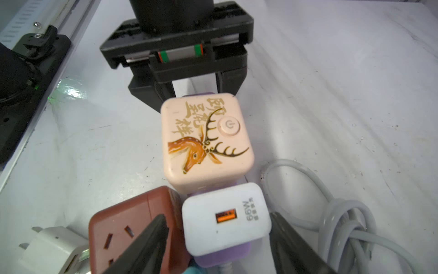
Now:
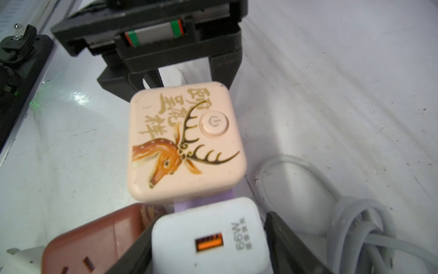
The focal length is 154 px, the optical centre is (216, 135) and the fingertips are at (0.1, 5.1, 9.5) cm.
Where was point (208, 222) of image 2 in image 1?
[225, 200]
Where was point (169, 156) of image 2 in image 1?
[196, 150]
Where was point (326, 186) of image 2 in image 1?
[320, 189]
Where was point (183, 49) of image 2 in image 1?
[202, 66]
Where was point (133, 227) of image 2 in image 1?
[164, 204]
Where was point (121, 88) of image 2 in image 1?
[147, 95]
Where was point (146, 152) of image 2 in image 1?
[179, 147]
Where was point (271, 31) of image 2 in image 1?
[271, 48]
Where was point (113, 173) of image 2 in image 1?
[126, 165]
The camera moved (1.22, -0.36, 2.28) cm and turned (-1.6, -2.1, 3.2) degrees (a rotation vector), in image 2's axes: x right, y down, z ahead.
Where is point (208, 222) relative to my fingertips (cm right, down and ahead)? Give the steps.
Match in image 1: (225, 200)
Lens distortion: small
Without the rotation = (225, 200) rotated by (1.6, 2.1, -3.2) degrees = (234, 194)
Shift in y = 194 − 222 = -28 px
Pixels from centre = 194 − 135 = 59 px
Depth = (focal length × move down − pixels from centre × move ahead) ÷ shift = (154 × (-0.36) − 59 × 2.28) ÷ (-28) = (-55.44 − 134.52) ÷ (-28) = -189.96 ÷ (-28) = 6.8 cm
Right of the camera ≈ -0.4 cm
Down from the camera ≈ 3.6 cm
Offset = (right, down, depth) − fingertips = (-0.4, 3.6, 6.8) − (0.1, 5.1, 9.5) = (-0.5, -1.5, -2.7) cm
Would the fingertips close on that exact spot? no
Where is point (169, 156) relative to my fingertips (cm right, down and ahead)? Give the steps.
Match in image 1: (196, 150)
Lens distortion: small
Without the rotation = (196, 150) rotated by (1.6, 2.1, -3.2) degrees = (202, 147)
Shift in x = 202 − 169 = 33 px
Pixels from centre = 202 − 216 = -14 px
Depth = (focal length × move right − pixels from centre × move ahead) ÷ shift = (154 × 1.22 − (-14) × 2.28) ÷ 33 = (187.88 − (-31.92)) ÷ 33 = 219.8 ÷ 33 = 6.7 cm
Right of the camera = (x − centre x) × depth ÷ focal length = (169 − 216) × 6.7 ÷ 154 = -2.0 cm
Down from the camera = (y − centre y) × depth ÷ focal length = (156 − 135) × 6.7 ÷ 154 = 0.9 cm
Offset = (right, down, depth) − fingertips = (-2.0, 0.9, 6.7) − (0.1, 5.1, 9.5) = (-2.1, -4.2, -2.8) cm
Would the fingertips close on that exact spot? no
